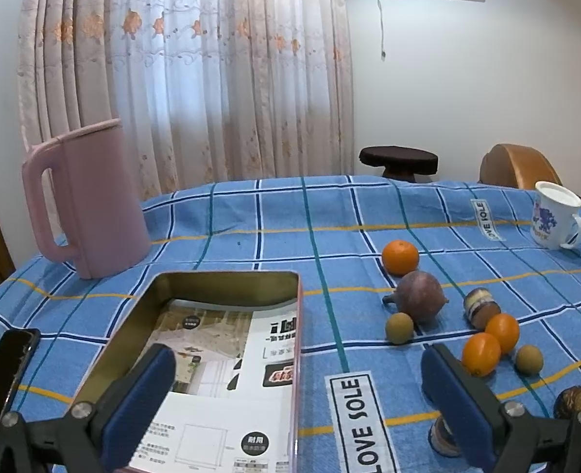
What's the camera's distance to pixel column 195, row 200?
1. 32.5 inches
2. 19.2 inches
2
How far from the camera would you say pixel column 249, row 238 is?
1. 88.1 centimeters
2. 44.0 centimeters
2
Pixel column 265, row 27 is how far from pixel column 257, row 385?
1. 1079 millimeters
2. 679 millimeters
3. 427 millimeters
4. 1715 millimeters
4
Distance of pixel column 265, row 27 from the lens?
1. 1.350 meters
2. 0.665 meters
1
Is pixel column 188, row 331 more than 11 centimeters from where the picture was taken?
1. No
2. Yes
2
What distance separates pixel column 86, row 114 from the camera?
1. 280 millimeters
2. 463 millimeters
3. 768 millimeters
3
